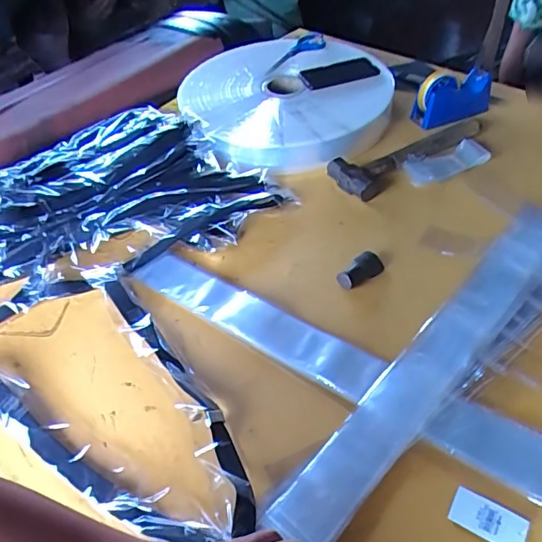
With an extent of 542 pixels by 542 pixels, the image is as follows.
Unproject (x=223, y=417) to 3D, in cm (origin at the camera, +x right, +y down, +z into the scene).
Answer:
(-5.8, 18.0, 60.8)

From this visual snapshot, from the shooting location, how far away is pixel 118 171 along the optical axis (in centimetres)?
89.3

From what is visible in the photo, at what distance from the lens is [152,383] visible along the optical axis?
0.645m

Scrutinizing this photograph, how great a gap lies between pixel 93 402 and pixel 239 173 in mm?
485

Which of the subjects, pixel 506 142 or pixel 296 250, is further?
pixel 506 142

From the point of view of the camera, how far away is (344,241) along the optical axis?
2.630 feet

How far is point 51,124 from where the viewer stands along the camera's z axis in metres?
1.011

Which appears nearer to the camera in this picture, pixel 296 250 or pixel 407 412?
pixel 407 412

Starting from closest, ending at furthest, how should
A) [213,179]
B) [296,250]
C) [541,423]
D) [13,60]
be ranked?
[541,423] < [296,250] < [213,179] < [13,60]

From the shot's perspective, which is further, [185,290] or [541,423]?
[185,290]

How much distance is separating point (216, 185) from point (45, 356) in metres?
0.396

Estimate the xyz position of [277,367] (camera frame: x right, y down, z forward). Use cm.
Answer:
(0.9, 12.7, 64.8)

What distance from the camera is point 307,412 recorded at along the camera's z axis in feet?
1.961

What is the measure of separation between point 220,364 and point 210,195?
32.3 cm

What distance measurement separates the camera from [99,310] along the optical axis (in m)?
0.729

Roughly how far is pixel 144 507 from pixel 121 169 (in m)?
0.581

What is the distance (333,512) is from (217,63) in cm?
95.8

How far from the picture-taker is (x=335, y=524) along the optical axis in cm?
51.5

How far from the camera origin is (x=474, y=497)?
0.524 meters

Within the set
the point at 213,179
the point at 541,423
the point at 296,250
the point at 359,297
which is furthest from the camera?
the point at 213,179

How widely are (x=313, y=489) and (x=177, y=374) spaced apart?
222 mm

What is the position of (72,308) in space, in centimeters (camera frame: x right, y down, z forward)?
(-30.0, 5.6, 74.8)

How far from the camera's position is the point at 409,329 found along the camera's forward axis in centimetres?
70.9
